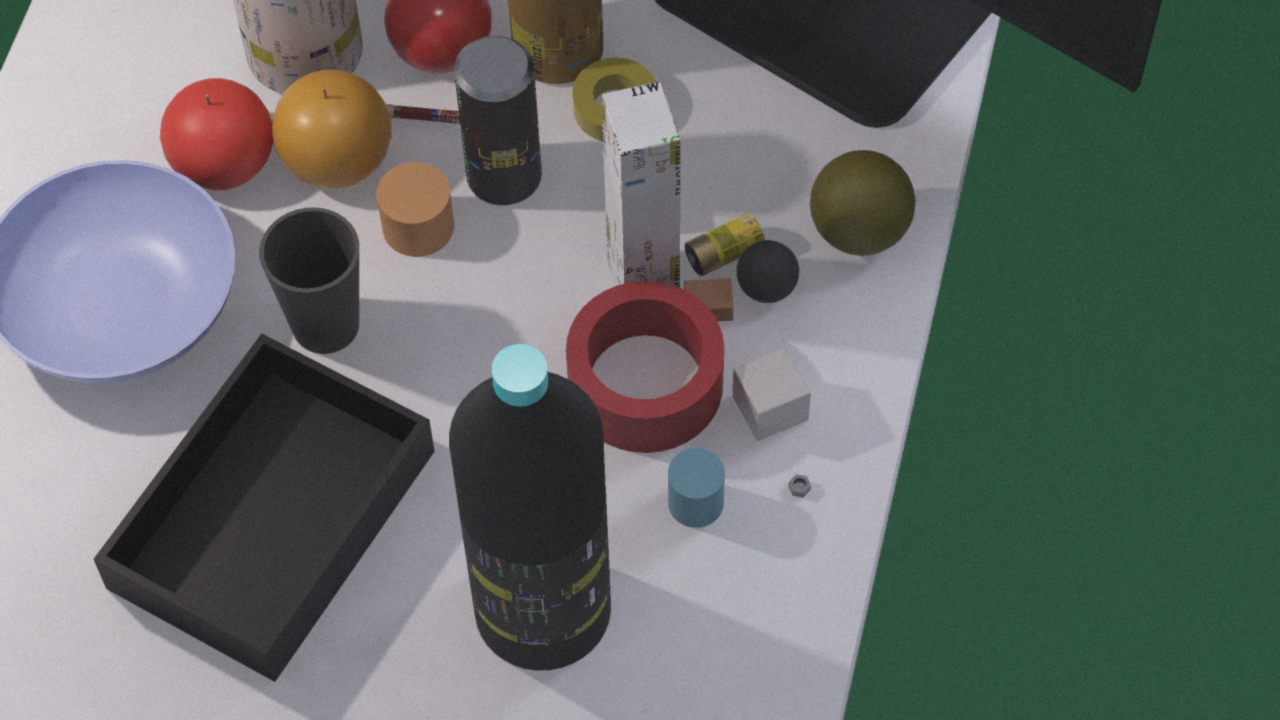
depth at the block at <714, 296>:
183cm
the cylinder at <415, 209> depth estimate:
184cm
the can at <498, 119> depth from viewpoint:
179cm
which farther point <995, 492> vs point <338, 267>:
point <995, 492>
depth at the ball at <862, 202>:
181cm
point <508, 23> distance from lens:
197cm
